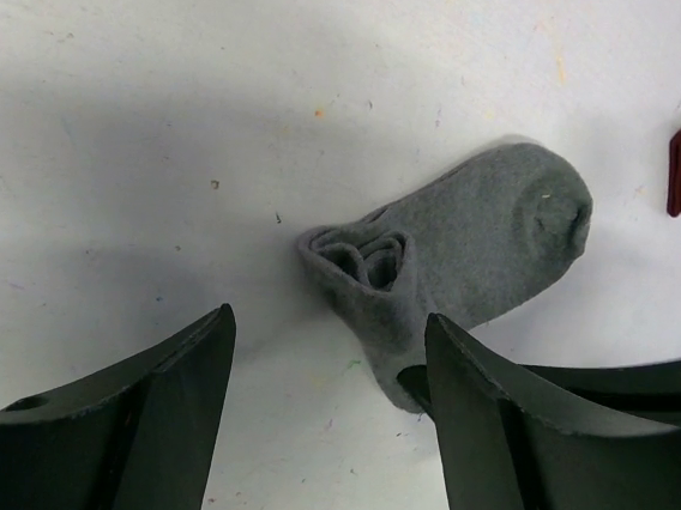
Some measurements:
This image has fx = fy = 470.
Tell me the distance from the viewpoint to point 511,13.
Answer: Depth: 7.9 in.
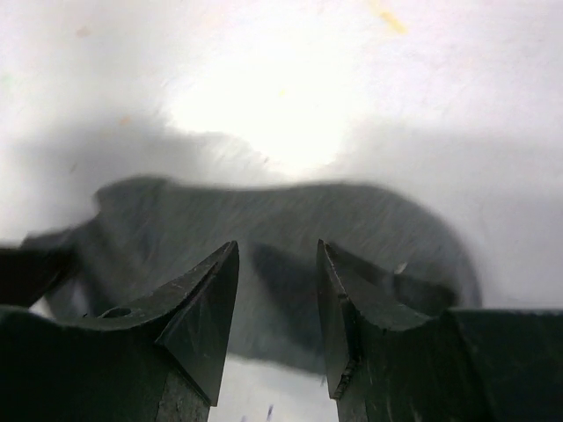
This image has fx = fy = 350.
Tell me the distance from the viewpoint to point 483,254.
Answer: Depth: 5.5 in.
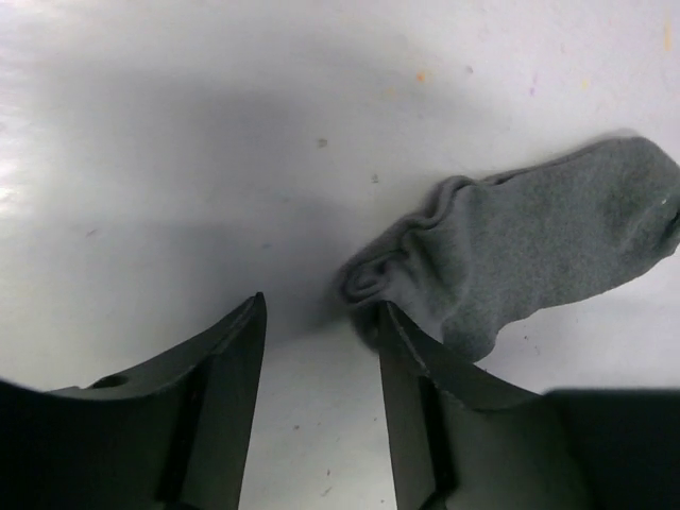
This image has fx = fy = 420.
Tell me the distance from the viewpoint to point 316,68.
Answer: Depth: 5.1 in.
